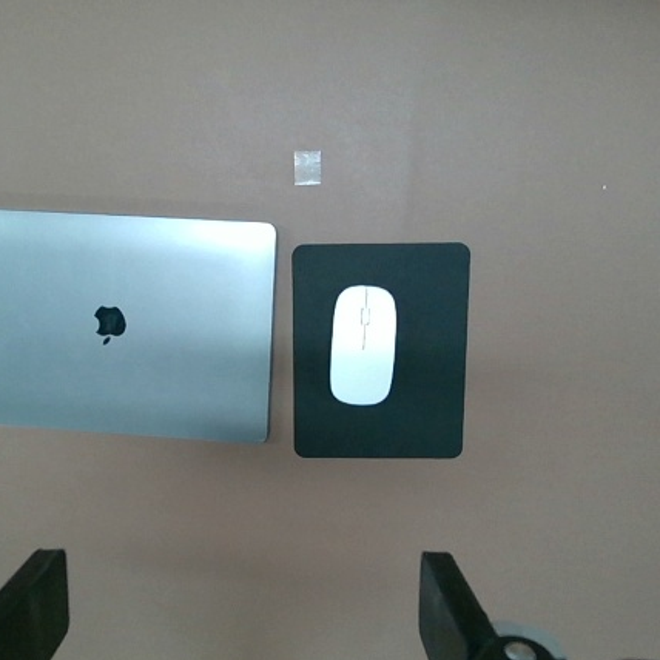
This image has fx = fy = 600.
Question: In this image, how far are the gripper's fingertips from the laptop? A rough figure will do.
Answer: The fingertips are 44 cm from the laptop.

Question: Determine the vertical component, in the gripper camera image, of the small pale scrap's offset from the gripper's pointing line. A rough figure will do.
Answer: Go 19 cm up.

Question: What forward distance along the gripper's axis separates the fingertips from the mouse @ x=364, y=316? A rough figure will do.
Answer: 40 cm more.

